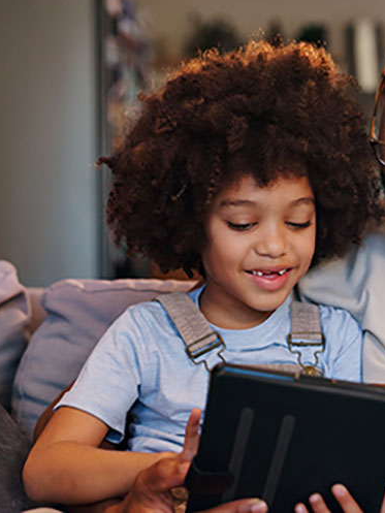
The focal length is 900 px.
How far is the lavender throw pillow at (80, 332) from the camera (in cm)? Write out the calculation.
Endpoints: (29, 434), (193, 281)
Actual size: about 39.5 cm
Size in pixels = sqrt((193 - 29)^2 + (434 - 281)^2) = 224 px
Depth = focal length * actual size / size in pixels = 900 * 39.5 / 224 = 158.7 cm
